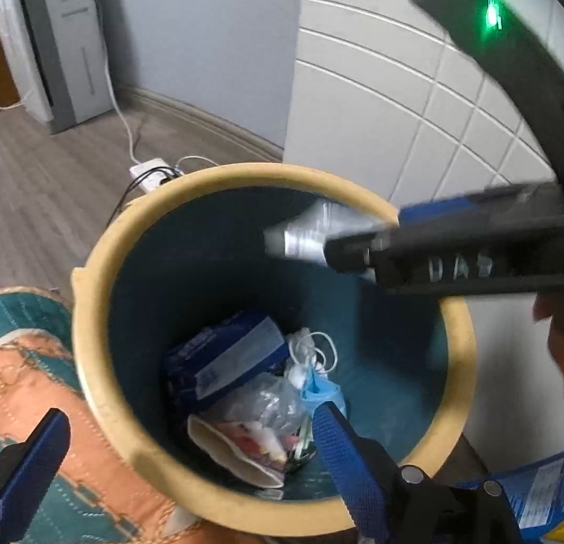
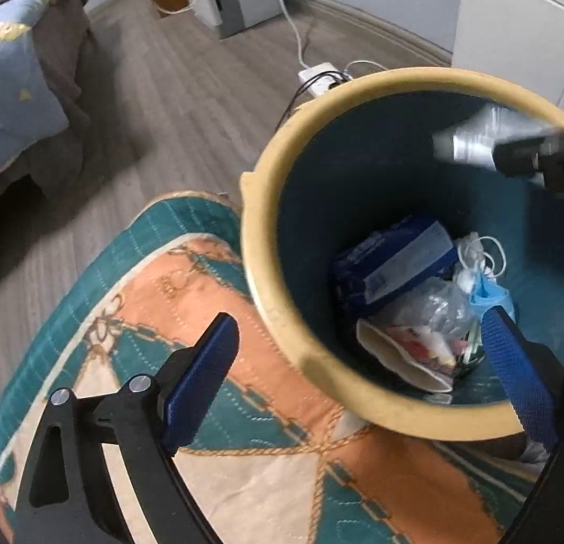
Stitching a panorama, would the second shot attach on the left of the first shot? Yes
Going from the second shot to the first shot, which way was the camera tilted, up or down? Up
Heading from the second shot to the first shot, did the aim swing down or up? Up
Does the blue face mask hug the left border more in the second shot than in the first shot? No
